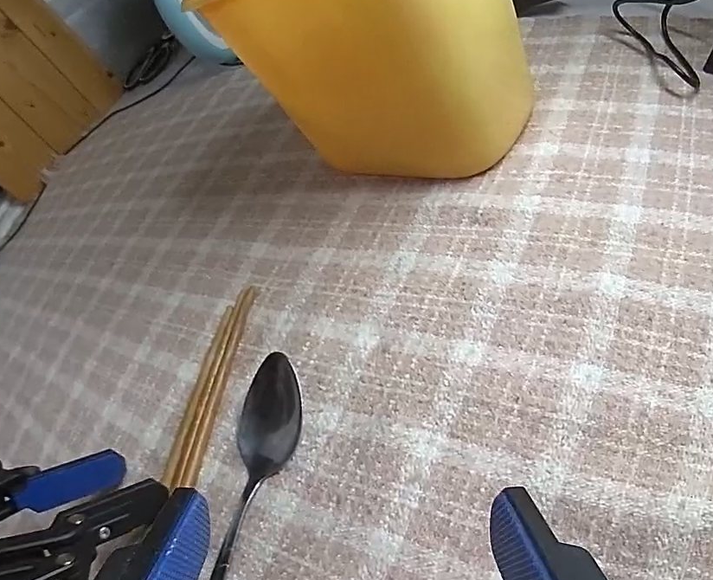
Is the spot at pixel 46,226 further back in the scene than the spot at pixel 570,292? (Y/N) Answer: Y
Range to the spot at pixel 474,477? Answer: 168 millimetres
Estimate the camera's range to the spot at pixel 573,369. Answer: 175 millimetres
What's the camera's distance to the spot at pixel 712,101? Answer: 217 millimetres
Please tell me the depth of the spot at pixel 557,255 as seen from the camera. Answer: 206 millimetres
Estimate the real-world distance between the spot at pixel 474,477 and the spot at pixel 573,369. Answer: 51 millimetres
